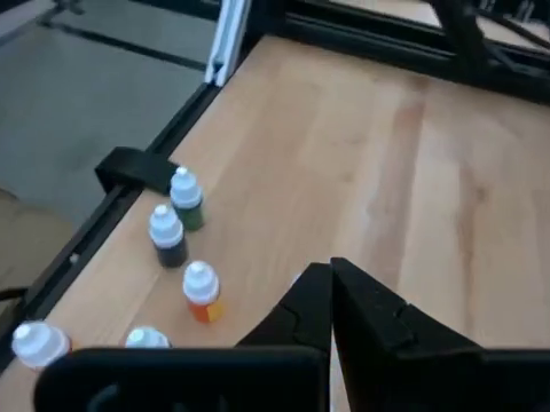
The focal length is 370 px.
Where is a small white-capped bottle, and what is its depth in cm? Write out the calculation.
Location: (146, 337)
Edges: (127, 337), (165, 337)
Apparent size = 165 - 127 = 38 px
Real size ≈ 1.6 cm
Distance = focal length * real size / apparent size = 370 * 1.6 / 38 = 15.6 cm
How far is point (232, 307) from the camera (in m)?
0.213
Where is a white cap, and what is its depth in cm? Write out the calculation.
Location: (198, 279)
Edges: (201, 261), (201, 304)
Apparent size = 304 - 261 = 43 px
Real size ≈ 2.2 cm
Distance = focal length * real size / apparent size = 370 * 2.2 / 43 = 18.9 cm
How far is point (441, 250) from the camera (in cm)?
25.0
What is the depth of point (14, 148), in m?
1.313
